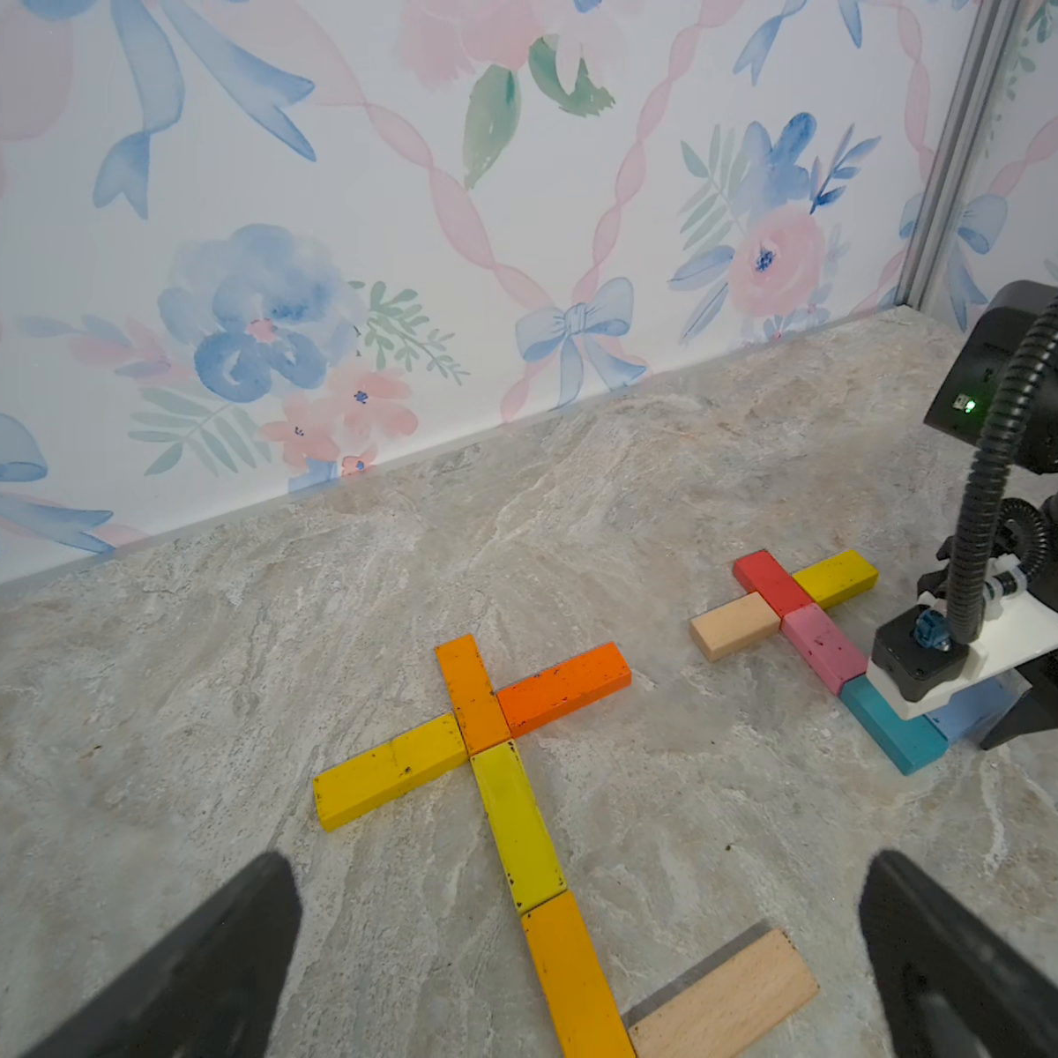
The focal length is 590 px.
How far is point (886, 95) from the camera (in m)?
0.655
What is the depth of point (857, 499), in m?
0.536
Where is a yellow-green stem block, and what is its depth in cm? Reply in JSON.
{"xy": [518, 823], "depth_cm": 33.6}
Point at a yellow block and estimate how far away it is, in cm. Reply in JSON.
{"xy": [838, 577], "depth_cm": 45.4}
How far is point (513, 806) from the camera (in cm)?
34.3
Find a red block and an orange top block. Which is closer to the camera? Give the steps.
Red block: pixel (764, 577), depth ≈ 45.8 cm
Orange top block: pixel (473, 690), depth ≈ 39.8 cm
Depths: 39.8 < 45.8
Answer: orange top block
